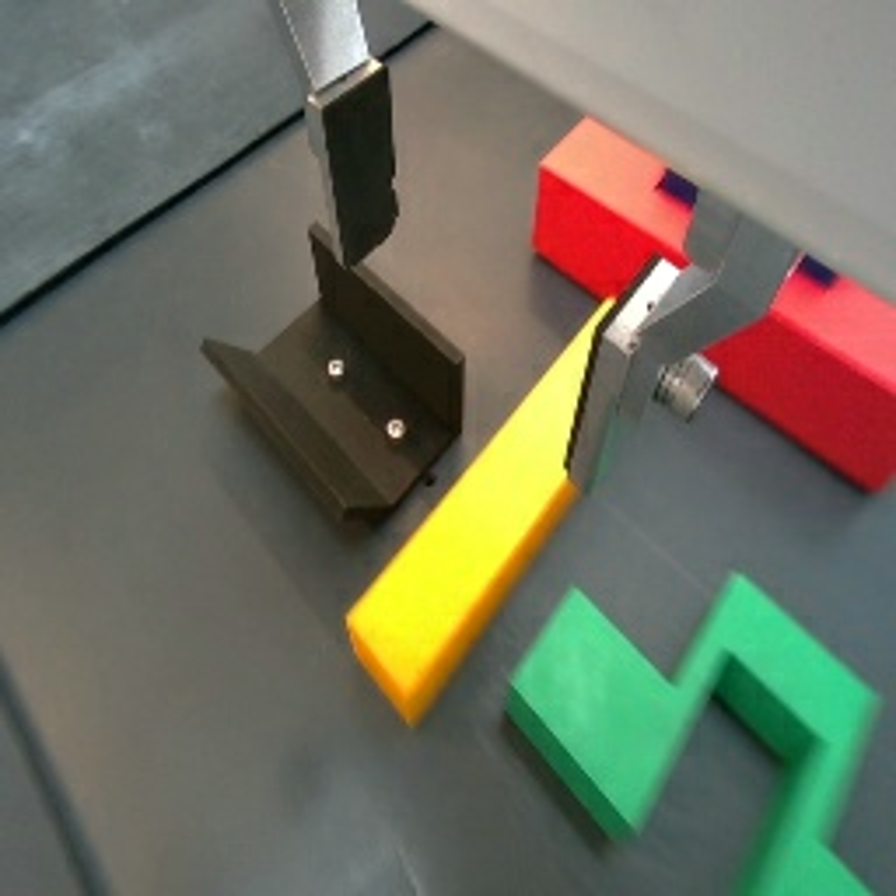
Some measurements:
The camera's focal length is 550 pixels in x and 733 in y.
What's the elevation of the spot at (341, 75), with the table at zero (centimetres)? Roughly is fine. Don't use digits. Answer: eighteen centimetres
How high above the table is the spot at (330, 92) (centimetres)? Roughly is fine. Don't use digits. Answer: eighteen centimetres
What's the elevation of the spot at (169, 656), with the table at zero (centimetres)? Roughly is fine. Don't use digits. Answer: zero centimetres
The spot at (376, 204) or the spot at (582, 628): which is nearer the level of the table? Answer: the spot at (582, 628)
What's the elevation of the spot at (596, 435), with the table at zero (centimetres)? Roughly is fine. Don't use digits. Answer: fifteen centimetres
